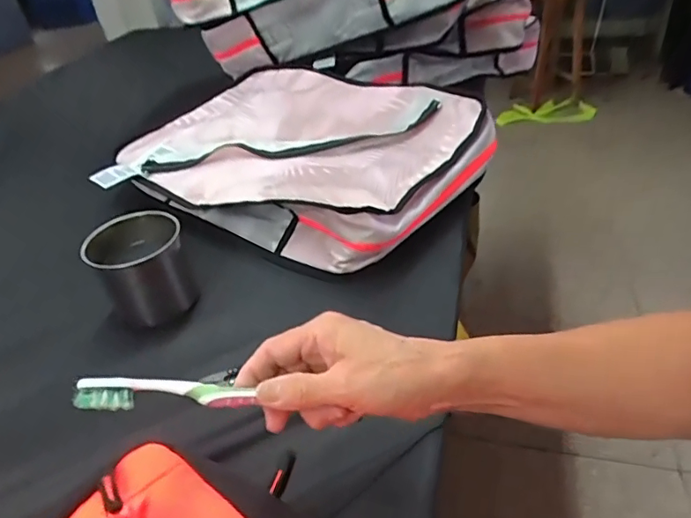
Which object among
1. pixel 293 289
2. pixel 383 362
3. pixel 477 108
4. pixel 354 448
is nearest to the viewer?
pixel 383 362

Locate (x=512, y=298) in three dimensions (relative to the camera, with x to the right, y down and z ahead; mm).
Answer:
(548, 129, 1713)

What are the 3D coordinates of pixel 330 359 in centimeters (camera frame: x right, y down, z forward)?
(-1.0, 6.5, 33.8)

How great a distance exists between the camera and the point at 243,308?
62.6 centimetres

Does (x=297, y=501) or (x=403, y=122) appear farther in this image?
(x=403, y=122)

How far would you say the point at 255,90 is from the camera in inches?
36.73

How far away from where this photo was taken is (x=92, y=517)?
351 millimetres

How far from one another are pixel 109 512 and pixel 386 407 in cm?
19.9

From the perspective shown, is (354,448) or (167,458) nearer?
(167,458)

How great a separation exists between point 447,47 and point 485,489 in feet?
2.961

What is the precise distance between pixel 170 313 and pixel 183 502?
0.874 feet

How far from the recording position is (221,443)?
443 millimetres

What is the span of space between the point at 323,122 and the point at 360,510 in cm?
59.3

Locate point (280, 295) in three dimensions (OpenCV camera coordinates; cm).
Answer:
(-7.7, 4.4, 62.3)

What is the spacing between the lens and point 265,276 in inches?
25.51

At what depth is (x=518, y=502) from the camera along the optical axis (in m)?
1.078

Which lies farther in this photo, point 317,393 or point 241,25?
point 241,25

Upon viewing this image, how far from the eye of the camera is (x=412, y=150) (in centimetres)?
74.0

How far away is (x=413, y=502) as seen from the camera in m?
0.413

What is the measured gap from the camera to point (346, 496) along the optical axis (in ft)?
1.357

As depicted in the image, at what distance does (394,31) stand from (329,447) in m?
0.754

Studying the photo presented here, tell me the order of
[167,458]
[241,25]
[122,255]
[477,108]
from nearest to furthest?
[167,458], [122,255], [477,108], [241,25]

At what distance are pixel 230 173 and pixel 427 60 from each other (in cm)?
51.8
